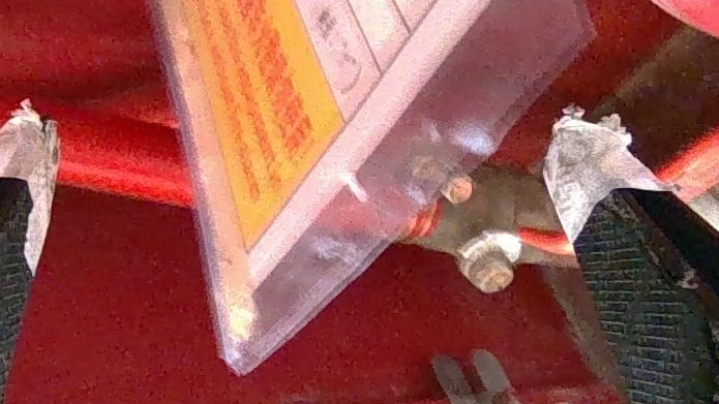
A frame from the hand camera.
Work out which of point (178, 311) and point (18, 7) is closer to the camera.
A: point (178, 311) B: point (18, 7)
B
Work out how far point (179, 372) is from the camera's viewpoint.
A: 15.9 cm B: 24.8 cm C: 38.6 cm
B
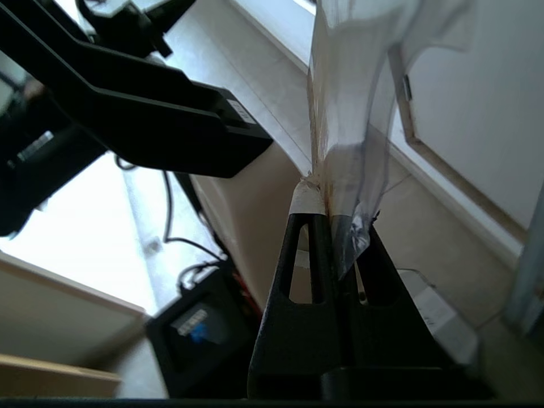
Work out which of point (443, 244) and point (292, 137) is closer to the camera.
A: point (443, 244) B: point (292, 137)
A
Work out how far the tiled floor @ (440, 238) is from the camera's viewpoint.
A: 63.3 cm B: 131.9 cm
B
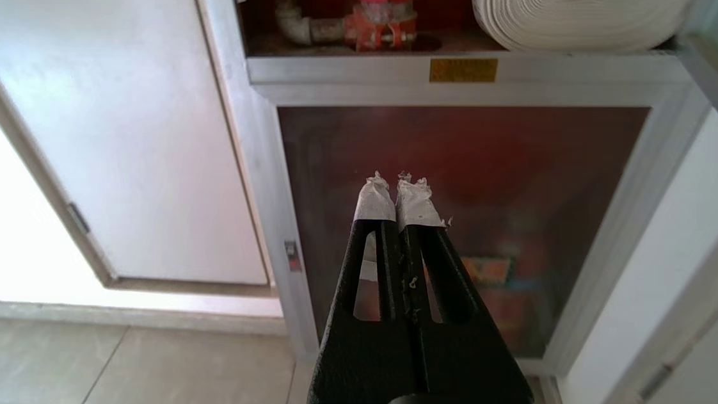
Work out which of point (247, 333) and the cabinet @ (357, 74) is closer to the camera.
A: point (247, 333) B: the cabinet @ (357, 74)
B
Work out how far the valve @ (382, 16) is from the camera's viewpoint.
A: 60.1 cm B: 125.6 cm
A
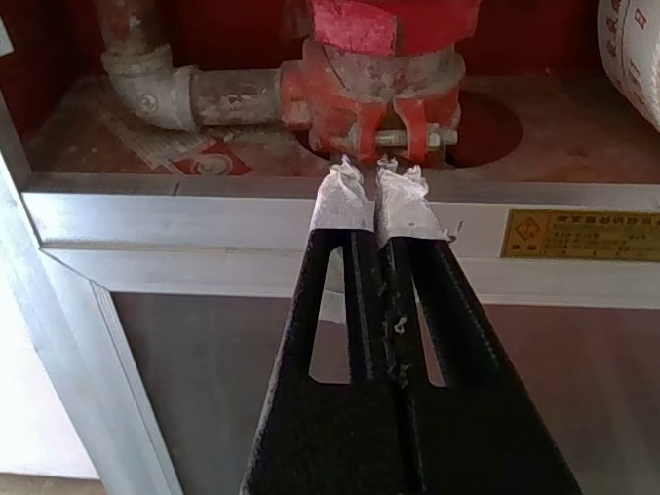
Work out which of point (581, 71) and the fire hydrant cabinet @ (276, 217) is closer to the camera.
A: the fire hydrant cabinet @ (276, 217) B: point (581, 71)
A
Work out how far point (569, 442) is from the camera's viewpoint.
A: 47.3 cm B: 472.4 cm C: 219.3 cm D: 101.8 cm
A
